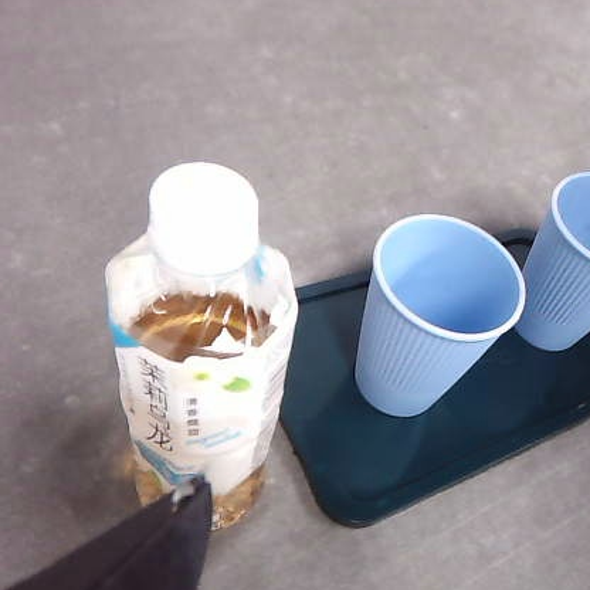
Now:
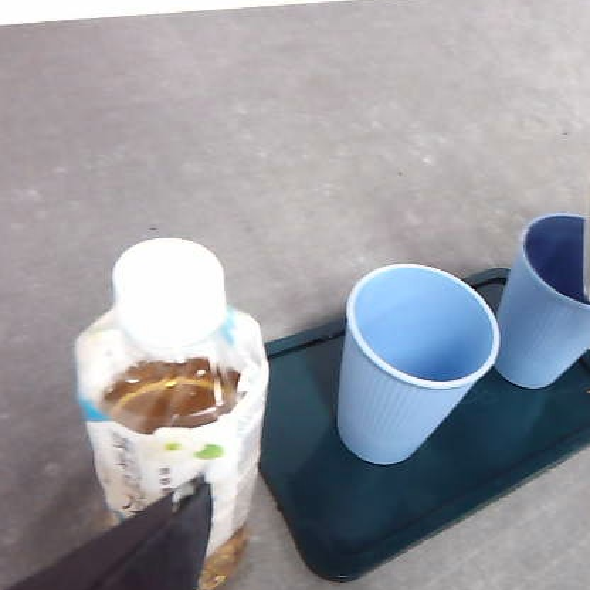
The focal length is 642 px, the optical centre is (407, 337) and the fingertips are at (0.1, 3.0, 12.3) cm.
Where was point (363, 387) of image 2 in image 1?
[386, 337]
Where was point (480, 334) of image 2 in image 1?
[505, 289]
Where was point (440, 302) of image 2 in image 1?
[466, 255]
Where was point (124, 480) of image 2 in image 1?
[149, 409]
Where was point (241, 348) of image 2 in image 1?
[273, 282]
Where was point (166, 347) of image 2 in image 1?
[199, 274]
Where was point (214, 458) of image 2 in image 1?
[241, 392]
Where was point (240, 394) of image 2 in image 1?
[271, 328]
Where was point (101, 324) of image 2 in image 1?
[132, 248]
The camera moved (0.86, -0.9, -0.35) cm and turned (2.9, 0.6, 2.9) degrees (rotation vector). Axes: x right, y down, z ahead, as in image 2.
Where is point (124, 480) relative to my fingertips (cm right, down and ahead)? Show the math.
In image 1: (149, 409)
Lens distortion: small
Without the rotation = (149, 409) rotated by (-2.9, -0.6, -2.9) degrees = (144, 456)
Parallax in y = 456 - 480 = -24 px
Pixels from centre = 456 - 337 = 119 px
Depth = (focal length * move down - pixels from centre * move ahead) / parallax = (642 * (-0.9) - 119 * (-0.35)) / (-24) = (-577.8 - (-41.65)) / (-24) = -536.15 / (-24) = 22.3 cm
Right of the camera = (x - centre x) * depth / focal length = (124 - 407) * 22.3 / 642 = -9.8 cm
Down from the camera = (y - centre y) * depth / focal length = (480 - 337) * 22.3 / 642 = 5.0 cm
From the fingertips = (right, down, depth) - fingertips = (-9.8, 5.0, 22.3) - (0.1, 3.0, 12.3) = (-9.9, 2.0, 10.0) cm
Between the fingers? no
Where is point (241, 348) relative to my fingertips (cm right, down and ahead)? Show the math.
In image 1: (273, 282)
Lens distortion: small
Without the rotation = (273, 282) rotated by (-2.9, -0.6, -2.9) degrees = (265, 322)
Parallax in y = 322 - 348 = -26 px
Pixels from centre = 322 - 337 = -15 px
Depth = (focal length * move down - pixels from centre * move ahead) / parallax = (642 * (-0.9) - (-15) * (-0.35)) / (-26) = (-577.8 - 5.25) / (-26) = -583.05 / (-26) = 22.4 cm
Right of the camera = (x - centre x) * depth / focal length = (241 - 407) * 22.4 / 642 = -5.8 cm
Down from the camera = (y - centre y) * depth / focal length = (348 - 337) * 22.4 / 642 = 0.4 cm
From the fingertips = (right, down, depth) - fingertips = (-5.8, 0.4, 22.4) - (0.1, 3.0, 12.3) = (-5.9, -2.6, 10.1) cm
Between the fingers? no
